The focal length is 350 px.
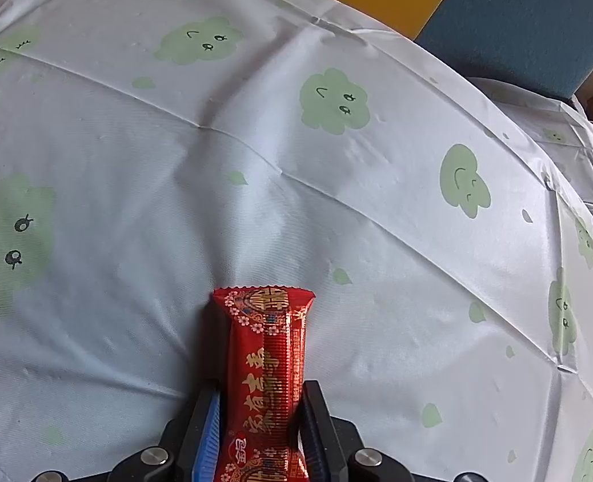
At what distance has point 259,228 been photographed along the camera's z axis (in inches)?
5.73

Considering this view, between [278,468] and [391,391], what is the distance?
0.060 metres

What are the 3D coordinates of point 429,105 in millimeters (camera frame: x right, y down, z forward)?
(102, -106, 242)

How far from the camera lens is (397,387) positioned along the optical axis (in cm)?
13.5

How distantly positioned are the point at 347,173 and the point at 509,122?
0.241 m

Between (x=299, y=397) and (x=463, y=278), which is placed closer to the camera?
(x=299, y=397)

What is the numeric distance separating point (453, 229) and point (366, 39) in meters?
0.177

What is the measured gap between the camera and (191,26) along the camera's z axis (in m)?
0.197

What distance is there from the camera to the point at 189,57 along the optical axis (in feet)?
0.597

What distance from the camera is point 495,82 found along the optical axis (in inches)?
25.26

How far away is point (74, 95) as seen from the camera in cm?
14.5

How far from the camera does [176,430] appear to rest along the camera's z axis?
82 millimetres

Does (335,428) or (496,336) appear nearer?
(335,428)

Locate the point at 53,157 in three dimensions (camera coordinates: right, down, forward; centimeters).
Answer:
(-10.6, -4.2, 12.7)

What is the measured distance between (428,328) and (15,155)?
0.690 feet

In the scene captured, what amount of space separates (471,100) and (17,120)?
34.1 centimetres

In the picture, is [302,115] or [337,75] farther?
[337,75]

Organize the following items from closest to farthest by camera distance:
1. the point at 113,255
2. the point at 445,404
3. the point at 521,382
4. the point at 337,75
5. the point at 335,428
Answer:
the point at 335,428 → the point at 113,255 → the point at 445,404 → the point at 521,382 → the point at 337,75

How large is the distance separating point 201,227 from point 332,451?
0.096m

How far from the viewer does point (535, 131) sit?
0.550m

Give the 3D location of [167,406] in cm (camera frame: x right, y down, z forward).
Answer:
(-4.3, 5.5, 10.2)

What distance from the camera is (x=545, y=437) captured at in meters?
0.154

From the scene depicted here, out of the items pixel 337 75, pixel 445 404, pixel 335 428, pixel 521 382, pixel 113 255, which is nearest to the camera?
pixel 335 428
